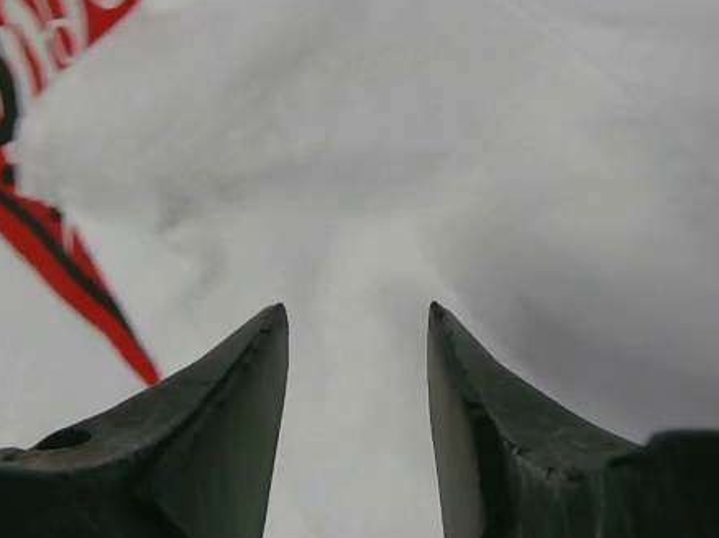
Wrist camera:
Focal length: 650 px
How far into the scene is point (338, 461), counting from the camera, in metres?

0.230

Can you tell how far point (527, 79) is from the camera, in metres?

0.160

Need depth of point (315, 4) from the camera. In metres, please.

0.168

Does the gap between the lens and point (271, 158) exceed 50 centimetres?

no

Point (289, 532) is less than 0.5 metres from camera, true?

yes

